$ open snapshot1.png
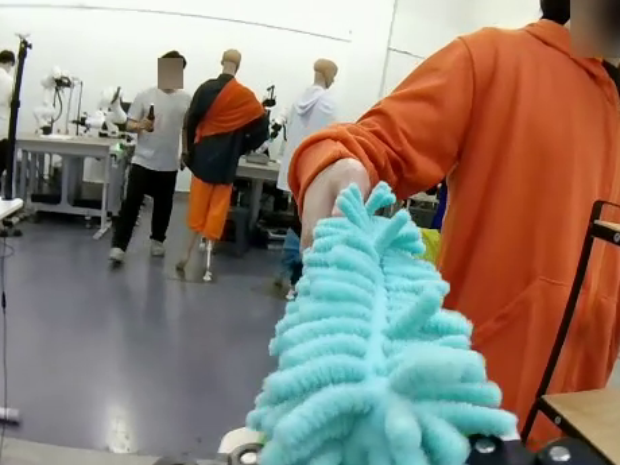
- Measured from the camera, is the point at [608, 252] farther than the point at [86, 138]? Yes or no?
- No
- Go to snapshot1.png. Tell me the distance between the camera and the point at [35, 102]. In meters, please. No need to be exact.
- Roughly 5.6 metres
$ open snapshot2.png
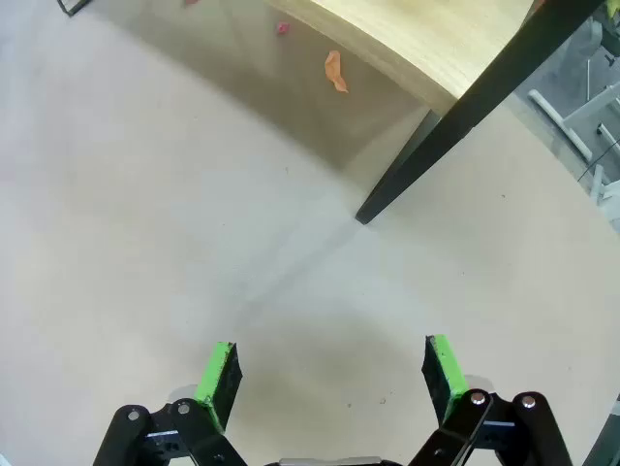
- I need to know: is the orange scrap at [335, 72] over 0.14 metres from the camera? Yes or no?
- Yes
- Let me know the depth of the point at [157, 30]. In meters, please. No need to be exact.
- Roughly 0.3 metres
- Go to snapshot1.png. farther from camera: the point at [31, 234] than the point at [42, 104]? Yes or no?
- No
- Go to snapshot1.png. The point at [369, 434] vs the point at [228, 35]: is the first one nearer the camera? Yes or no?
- Yes
